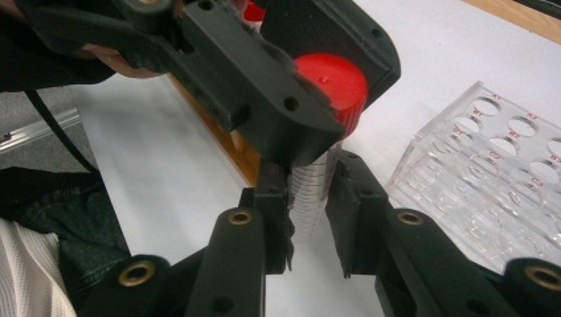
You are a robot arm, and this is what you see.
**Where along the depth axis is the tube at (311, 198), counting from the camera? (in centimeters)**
Around 9.6 cm.

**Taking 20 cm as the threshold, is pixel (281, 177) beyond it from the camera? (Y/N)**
N

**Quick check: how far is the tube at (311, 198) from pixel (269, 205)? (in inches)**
It comes to 0.9 in.

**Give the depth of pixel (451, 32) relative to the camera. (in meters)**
The depth is 0.361 m.

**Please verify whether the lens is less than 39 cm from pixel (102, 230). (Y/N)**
Y

